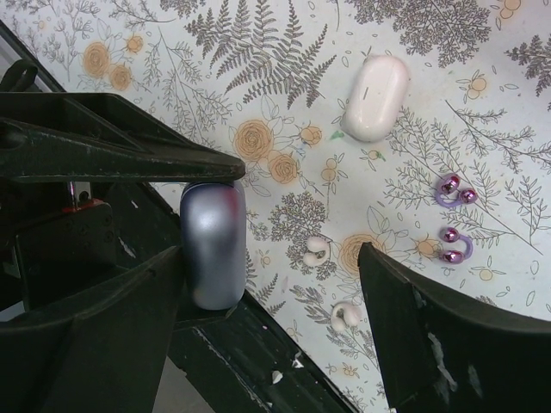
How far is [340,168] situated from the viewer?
0.300 meters

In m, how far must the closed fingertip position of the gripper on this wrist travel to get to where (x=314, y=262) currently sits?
0.165

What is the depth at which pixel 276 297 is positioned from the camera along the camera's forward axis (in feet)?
1.087

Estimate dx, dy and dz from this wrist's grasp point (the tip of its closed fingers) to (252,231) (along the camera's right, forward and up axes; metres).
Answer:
(-0.021, 0.185, -0.002)

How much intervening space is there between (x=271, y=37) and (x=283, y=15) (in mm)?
22

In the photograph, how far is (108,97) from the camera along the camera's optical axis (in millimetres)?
157

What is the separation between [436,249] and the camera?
27.9cm

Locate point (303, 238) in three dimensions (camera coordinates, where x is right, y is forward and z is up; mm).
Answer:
(26, 317, -27)

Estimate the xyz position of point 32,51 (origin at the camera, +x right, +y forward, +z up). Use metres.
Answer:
(-0.300, 0.412, 0.196)

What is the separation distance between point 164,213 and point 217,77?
6.11 inches

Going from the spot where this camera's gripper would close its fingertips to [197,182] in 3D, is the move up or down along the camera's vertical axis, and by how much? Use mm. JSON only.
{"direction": "up", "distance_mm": 30}

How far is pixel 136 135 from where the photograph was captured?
150mm

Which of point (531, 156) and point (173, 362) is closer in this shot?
point (531, 156)

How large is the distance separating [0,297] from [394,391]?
0.545 feet

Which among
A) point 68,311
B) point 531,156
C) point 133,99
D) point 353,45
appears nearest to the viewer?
point 68,311

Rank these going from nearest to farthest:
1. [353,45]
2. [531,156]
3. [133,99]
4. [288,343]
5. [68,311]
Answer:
[68,311] < [531,156] < [353,45] < [288,343] < [133,99]

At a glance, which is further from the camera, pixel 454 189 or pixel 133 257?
pixel 133 257

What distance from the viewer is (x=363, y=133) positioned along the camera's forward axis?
0.272 metres

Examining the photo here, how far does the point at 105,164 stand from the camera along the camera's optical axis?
117mm

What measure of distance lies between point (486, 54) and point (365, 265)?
22.0 centimetres

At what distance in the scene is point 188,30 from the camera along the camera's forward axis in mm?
338

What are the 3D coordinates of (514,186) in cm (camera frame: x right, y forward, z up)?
(18.3, 25.7, 1.8)

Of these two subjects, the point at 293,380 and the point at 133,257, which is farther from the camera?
the point at 133,257

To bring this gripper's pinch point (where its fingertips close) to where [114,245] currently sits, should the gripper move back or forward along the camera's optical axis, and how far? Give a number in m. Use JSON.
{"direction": "forward", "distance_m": 0.043}

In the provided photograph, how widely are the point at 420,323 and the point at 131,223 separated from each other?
1.185 feet

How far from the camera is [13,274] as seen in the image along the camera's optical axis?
5.80 inches

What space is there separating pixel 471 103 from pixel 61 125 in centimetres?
27.6
